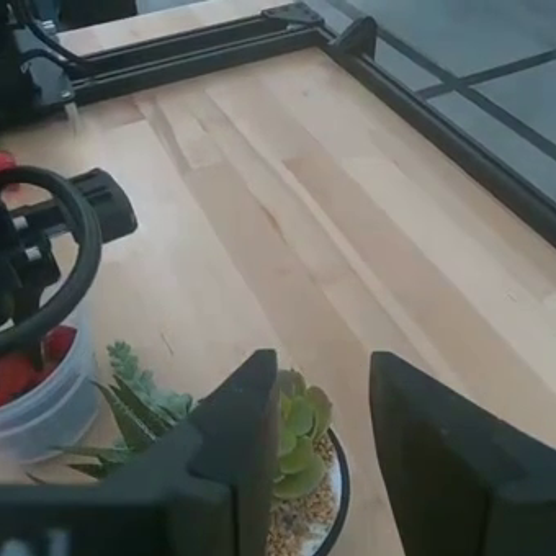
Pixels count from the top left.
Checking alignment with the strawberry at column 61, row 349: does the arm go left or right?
Left
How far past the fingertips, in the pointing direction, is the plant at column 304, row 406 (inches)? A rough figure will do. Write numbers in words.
Five inches
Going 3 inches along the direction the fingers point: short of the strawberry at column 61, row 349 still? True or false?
True
